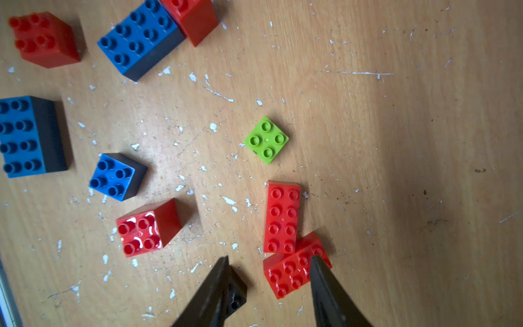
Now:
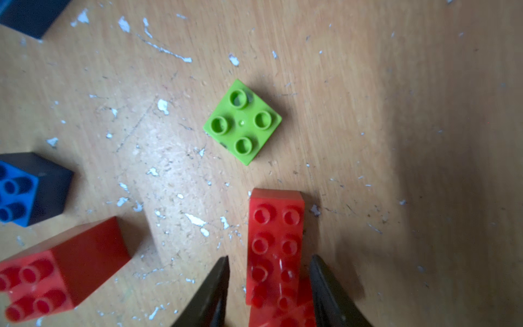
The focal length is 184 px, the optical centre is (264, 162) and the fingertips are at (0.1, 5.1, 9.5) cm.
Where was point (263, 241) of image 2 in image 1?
[276, 209]
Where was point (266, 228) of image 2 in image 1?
[278, 201]
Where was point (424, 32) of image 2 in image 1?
[366, 93]
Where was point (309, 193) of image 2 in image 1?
[301, 184]
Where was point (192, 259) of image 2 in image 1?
[224, 228]
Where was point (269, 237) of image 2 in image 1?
[280, 208]
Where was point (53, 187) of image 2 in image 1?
[136, 176]
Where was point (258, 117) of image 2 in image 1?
[276, 137]
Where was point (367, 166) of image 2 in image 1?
[336, 168]
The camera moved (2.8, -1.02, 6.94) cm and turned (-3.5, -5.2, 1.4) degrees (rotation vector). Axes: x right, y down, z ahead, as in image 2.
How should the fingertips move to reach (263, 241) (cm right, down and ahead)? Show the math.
Same point in image 1: (276, 209)
Lens distortion: small
Corrected for the turn = (276, 209) rotated by (3.5, 5.2, -1.4) degrees = (294, 197)
Parallax in y = 197 - 241 = -44 px
Pixels from centre = 197 - 162 = 35 px
Depth = (focal length · move down - pixels from centre · move ahead) / parallax = (184 · (-1.02) - 35 · 6.94) / (-44) = (-187.68 - 242.9) / (-44) = -430.58 / (-44) = 9.8 cm
Right of the camera ≈ 0.0 cm
Down from the camera ≈ 4.0 cm
From the fingertips = (right, down, depth) - fingertips = (0.0, 4.0, 9.8) - (0.1, 5.1, 9.5) = (-0.1, -1.1, 0.3) cm
Between the fingers? maybe
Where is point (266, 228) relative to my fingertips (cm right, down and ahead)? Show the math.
Same point in image 1: (278, 201)
Lens distortion: small
Corrected for the turn = (278, 201) rotated by (3.5, 5.2, -1.4) degrees = (296, 189)
Parallax in y = 189 - 228 = -39 px
Pixels from centre = 189 - 162 = 27 px
Depth = (focal length · move down - pixels from centre · move ahead) / parallax = (184 · (-1.02) - 27 · 6.94) / (-39) = (-187.68 - 187.38) / (-39) = -375.06 / (-39) = 9.6 cm
Right of the camera ≈ 0.1 cm
Down from the camera ≈ 3.2 cm
From the fingertips = (right, down, depth) - fingertips = (0.1, 3.2, 9.6) - (0.1, 5.1, 9.5) = (0.0, -1.9, 0.1) cm
Between the fingers? maybe
